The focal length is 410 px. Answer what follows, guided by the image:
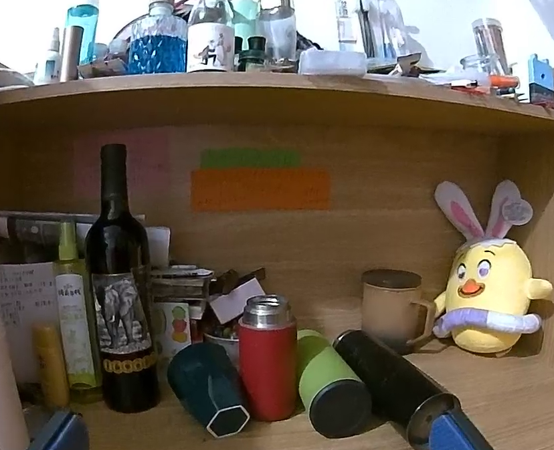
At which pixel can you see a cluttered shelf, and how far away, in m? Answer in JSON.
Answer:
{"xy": [261, 93], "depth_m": 0.408}

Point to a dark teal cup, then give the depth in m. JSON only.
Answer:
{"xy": [209, 390], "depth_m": 0.370}

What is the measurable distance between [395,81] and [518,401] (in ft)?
1.31

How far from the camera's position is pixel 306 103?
1.504ft

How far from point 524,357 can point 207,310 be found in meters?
0.49

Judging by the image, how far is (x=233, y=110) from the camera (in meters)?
0.50

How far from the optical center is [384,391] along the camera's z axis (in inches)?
14.80

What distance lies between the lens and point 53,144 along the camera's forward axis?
550mm

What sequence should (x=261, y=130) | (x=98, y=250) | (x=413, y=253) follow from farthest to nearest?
(x=413, y=253), (x=261, y=130), (x=98, y=250)

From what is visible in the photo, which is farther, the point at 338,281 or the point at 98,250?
the point at 338,281

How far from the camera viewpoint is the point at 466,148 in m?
0.65

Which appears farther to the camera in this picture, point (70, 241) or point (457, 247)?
point (457, 247)

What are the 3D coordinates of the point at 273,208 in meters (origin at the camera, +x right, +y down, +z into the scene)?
(-0.004, -0.024, 0.615)

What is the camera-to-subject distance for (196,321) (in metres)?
0.50

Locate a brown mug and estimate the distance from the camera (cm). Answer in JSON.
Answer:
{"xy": [391, 310], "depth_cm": 56.1}

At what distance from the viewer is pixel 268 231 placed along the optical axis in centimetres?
61.6

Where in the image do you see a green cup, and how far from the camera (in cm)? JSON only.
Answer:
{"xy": [331, 390], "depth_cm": 35.8}

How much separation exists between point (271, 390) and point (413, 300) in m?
0.27

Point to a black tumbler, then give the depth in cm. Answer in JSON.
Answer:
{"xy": [395, 390], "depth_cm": 36.6}

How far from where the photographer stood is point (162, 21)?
40.1 centimetres

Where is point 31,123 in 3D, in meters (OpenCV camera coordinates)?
(-0.308, -0.143, 0.448)

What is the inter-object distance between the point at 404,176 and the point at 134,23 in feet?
1.49

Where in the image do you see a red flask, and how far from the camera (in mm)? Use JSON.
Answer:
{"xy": [267, 364], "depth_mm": 392}
